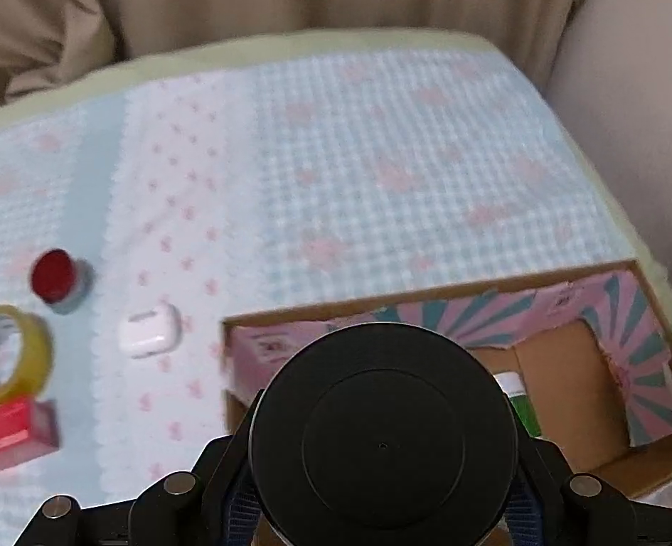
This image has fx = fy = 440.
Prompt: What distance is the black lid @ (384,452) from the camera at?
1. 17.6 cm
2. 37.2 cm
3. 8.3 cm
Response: 3

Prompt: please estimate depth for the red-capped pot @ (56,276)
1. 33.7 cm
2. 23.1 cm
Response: 1

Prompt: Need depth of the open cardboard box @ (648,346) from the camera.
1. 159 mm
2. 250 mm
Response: 2

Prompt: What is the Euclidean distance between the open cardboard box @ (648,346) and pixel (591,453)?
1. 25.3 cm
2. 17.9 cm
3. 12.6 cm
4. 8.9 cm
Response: 4

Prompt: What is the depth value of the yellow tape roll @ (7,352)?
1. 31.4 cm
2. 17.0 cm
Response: 1

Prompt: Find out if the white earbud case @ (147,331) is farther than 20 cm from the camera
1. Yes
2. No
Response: 1

